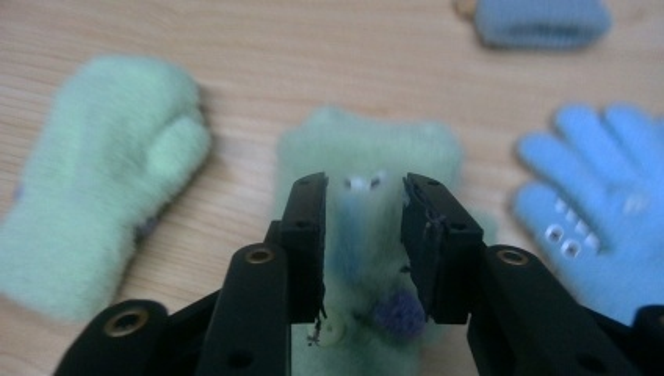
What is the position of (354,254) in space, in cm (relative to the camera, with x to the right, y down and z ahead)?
(0.6, 1.8, 9.3)

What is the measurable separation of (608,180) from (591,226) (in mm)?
21

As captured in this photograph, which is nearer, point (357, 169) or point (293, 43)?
point (357, 169)

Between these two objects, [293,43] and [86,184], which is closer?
[86,184]

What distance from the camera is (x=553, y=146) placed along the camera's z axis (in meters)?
0.140

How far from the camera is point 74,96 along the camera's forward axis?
6.04 inches

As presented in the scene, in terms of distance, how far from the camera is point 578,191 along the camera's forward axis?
12.8 cm

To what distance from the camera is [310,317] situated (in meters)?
0.074

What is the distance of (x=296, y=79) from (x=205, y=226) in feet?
0.290

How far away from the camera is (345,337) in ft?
0.289

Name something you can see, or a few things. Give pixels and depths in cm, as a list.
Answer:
- blue glove (595, 195): 12.6 cm

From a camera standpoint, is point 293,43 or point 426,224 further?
point 293,43

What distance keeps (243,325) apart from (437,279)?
41mm

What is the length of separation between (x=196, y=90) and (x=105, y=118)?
0.127 ft

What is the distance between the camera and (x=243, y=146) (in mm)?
160

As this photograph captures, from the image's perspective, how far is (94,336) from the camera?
0.052 m

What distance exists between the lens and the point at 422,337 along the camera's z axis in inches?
4.49

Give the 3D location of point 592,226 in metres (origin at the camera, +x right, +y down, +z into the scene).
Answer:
(0.094, 0.014, 0.122)
